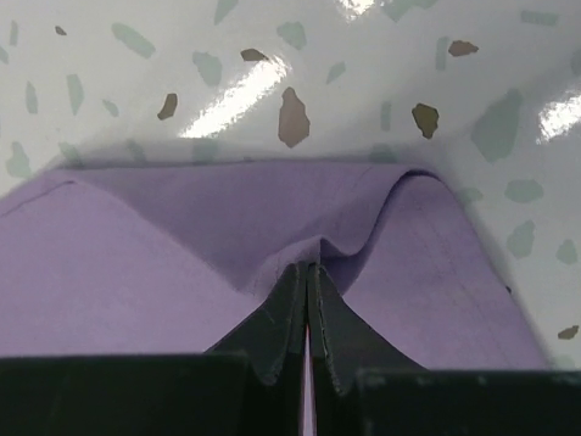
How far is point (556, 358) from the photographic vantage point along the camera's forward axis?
0.189 meters

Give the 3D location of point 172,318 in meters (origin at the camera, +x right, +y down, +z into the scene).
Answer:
(-0.062, 0.053, 0.256)

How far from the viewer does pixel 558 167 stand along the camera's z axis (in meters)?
0.155

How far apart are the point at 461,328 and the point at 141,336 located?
174mm

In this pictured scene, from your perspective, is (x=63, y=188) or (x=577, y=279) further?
(x=63, y=188)

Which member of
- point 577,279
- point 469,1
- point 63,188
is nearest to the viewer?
point 469,1

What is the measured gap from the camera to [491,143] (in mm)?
159

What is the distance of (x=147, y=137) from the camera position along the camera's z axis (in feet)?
0.680

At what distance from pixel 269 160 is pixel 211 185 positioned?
0.028 metres

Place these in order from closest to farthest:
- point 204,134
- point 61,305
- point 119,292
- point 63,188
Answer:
1. point 204,134
2. point 63,188
3. point 119,292
4. point 61,305

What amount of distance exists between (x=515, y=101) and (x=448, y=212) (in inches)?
1.78

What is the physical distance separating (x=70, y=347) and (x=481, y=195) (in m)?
0.263

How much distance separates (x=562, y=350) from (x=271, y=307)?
0.143m

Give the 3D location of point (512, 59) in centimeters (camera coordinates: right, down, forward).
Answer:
(6.9, -5.0, 14.5)

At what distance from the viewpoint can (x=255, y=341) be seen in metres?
0.087

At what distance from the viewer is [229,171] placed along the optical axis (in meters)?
0.197

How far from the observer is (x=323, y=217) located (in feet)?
0.604

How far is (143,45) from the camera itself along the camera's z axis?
0.188 meters

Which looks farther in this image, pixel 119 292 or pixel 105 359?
pixel 119 292

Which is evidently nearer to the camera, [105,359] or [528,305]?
[105,359]

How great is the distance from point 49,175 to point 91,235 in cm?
3.6

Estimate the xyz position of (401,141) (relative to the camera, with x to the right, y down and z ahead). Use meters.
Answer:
(0.040, -0.027, 0.170)

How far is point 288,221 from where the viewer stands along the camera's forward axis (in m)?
0.192
